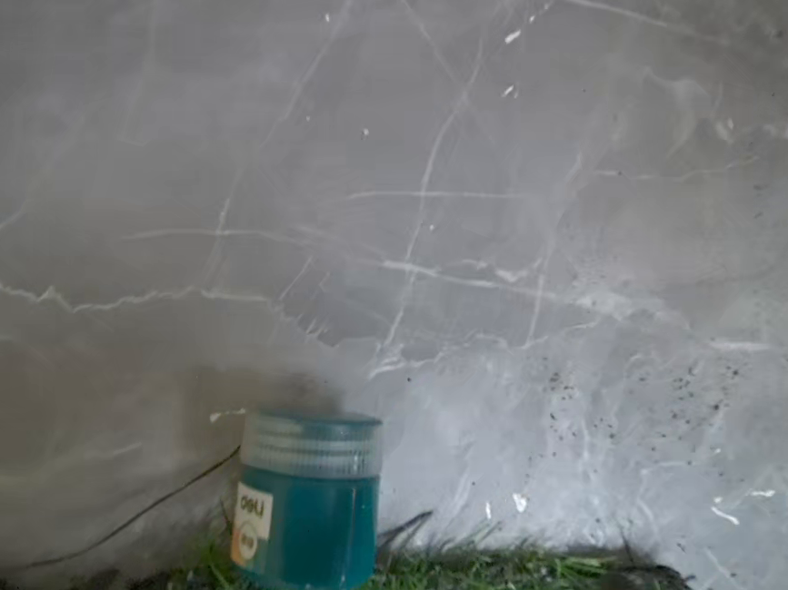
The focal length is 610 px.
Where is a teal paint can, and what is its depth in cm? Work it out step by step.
Pixel: (308, 506)
Edge pixels: (235, 497), (377, 508)
Size in pixels = √((377 − 235)² + (508 − 497)²) = 142 px
Actual size ≈ 3.2 cm
Distance = focal length × actual size / size in pixels = 610 × 3.2 / 142 = 13.7 cm
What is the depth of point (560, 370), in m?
0.18
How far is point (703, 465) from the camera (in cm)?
18.3
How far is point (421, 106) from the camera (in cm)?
18.4
